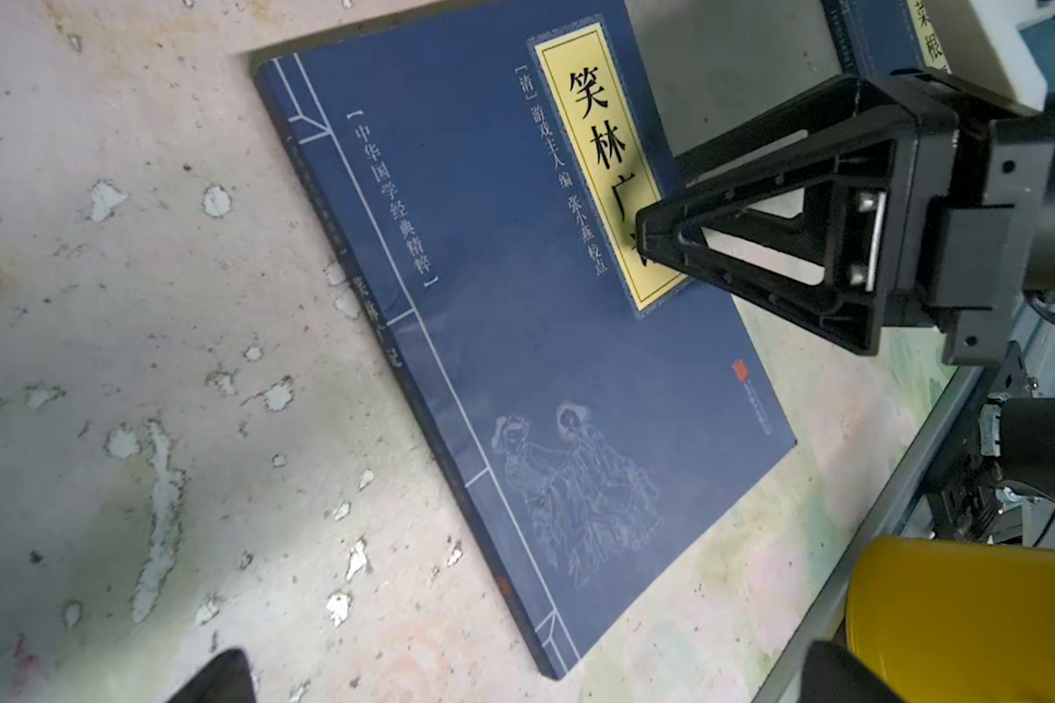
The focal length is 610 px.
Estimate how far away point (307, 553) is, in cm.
15.7
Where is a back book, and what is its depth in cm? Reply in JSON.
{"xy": [472, 130], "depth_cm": 18.3}
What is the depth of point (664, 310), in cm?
21.8
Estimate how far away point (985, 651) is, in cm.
25.6
